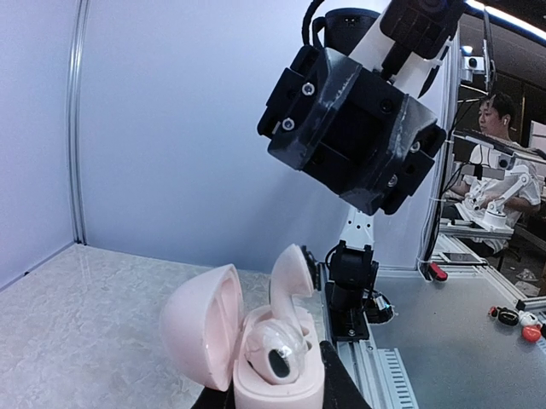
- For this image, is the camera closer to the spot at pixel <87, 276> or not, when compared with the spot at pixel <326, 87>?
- Nope.
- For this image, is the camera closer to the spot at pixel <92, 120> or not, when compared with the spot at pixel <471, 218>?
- Yep.
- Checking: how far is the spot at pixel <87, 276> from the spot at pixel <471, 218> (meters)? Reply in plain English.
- Around 1.49 m.
